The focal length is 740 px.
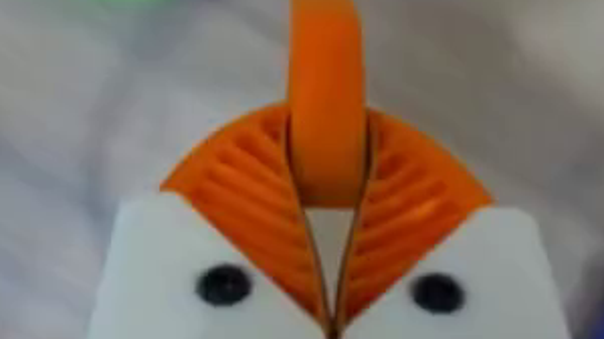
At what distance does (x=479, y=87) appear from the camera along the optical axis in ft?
1.080

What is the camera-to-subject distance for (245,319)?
0.438 ft

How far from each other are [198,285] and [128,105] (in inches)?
7.98

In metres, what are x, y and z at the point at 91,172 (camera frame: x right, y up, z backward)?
(-0.096, -0.001, -0.340)

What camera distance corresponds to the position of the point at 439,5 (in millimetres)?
317

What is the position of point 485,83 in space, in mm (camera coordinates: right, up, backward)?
(82, 39, -329)

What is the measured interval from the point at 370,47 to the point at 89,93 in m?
0.126

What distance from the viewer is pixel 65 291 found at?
14.07 inches

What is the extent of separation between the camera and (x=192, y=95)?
0.329 meters

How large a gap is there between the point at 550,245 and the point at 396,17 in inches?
5.19

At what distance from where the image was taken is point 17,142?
33.5cm

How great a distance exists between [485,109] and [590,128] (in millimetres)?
50

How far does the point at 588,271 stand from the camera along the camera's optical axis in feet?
1.170

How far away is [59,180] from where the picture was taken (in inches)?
13.42

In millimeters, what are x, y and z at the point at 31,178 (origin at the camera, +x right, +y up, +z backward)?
(-123, -4, -341)

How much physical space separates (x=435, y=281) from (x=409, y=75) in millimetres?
195

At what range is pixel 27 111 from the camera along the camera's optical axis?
0.330 metres
